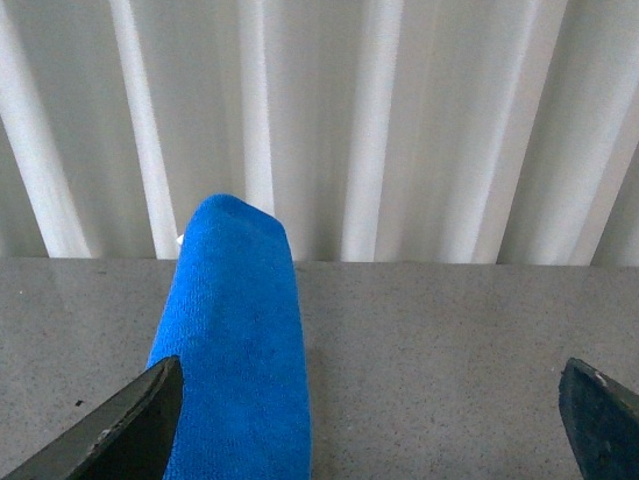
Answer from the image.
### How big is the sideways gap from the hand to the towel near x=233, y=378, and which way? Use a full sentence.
The side offset from the fingertips to the towel near x=233, y=378 works out to 58 millimeters to the left.

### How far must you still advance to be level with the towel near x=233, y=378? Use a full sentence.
The fingertips would come level with the towel near x=233, y=378 after a forward move of 115 millimeters.

